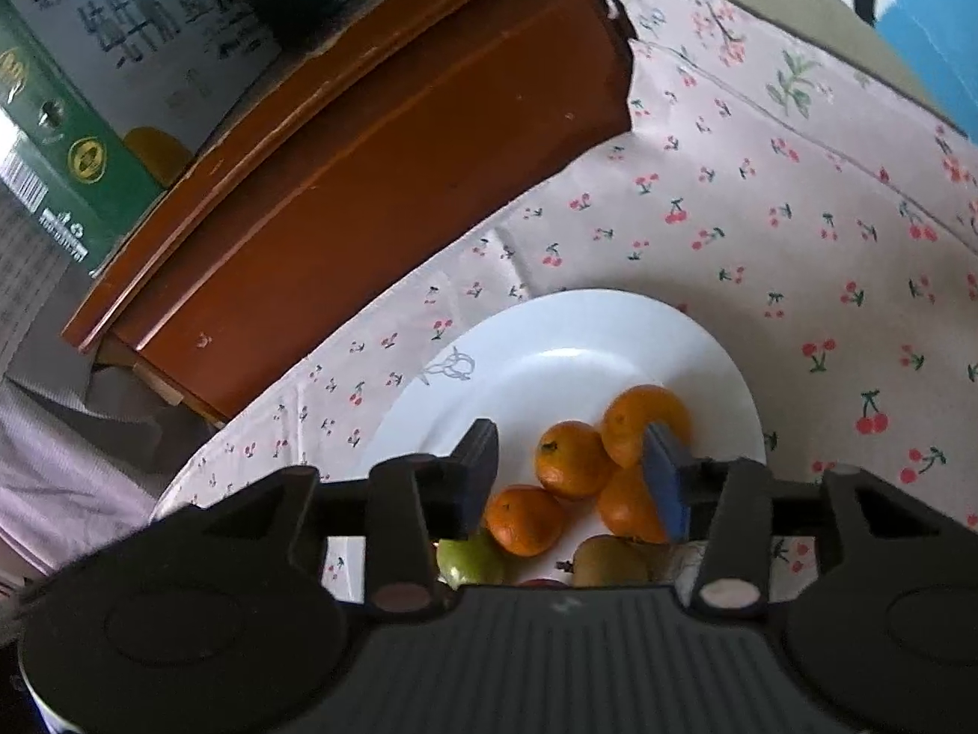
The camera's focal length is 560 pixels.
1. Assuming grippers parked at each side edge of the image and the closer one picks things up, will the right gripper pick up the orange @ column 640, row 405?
Yes.
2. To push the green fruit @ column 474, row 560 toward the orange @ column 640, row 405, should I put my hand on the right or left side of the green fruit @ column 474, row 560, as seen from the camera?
Left.
